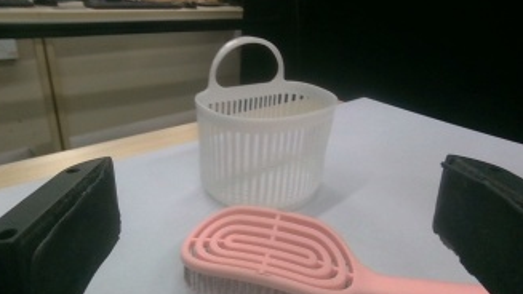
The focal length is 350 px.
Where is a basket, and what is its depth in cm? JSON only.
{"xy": [263, 120], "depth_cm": 26.5}
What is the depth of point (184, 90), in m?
1.713
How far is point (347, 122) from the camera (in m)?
0.543
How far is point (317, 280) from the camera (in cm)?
20.1
